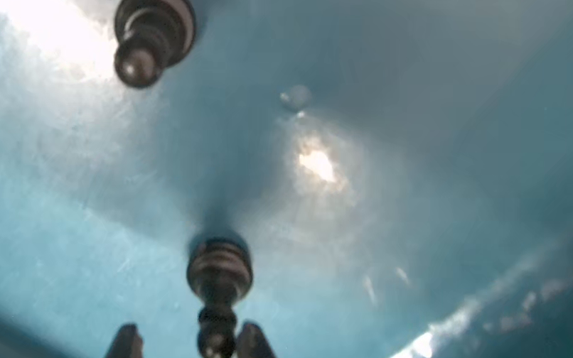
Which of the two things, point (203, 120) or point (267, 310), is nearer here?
point (203, 120)

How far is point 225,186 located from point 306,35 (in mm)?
37

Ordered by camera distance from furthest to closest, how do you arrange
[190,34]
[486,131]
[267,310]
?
[267,310]
[486,131]
[190,34]

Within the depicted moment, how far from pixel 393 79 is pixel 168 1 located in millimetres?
47

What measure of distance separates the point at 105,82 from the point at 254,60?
31mm

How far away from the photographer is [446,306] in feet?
0.43

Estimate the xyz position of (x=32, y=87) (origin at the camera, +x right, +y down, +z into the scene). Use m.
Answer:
(-0.054, -0.018, 0.091)

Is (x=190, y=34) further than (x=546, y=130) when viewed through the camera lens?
No

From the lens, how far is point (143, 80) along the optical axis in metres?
0.07

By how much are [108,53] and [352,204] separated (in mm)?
62

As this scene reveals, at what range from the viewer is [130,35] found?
73mm

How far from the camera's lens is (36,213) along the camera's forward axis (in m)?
0.11

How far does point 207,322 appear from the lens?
0.353 ft

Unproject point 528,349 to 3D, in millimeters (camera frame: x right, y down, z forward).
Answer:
(50, 32, 125)

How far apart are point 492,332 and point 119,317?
90mm

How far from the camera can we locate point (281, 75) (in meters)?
0.10

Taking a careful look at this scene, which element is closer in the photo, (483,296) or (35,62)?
(35,62)

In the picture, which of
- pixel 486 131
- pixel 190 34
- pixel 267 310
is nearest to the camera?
pixel 190 34

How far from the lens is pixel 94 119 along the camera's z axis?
9.7 centimetres

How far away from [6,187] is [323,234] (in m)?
0.07

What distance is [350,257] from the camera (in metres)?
0.12

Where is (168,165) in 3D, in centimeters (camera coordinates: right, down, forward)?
(-2.6, -0.3, 10.5)

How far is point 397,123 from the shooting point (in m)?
0.10
